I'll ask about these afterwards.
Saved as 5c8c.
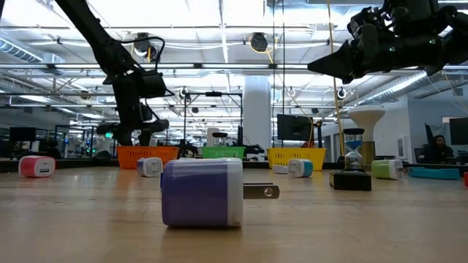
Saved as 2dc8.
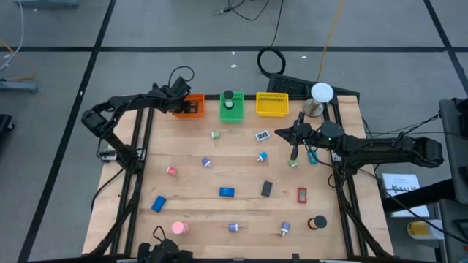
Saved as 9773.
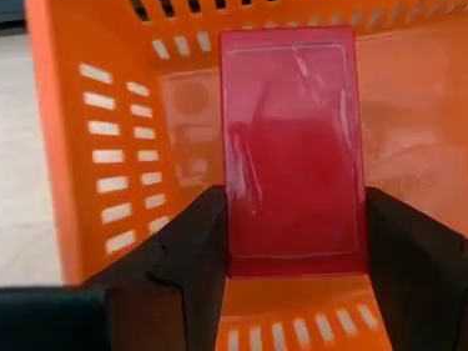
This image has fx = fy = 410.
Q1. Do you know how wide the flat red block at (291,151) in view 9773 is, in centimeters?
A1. 3.2

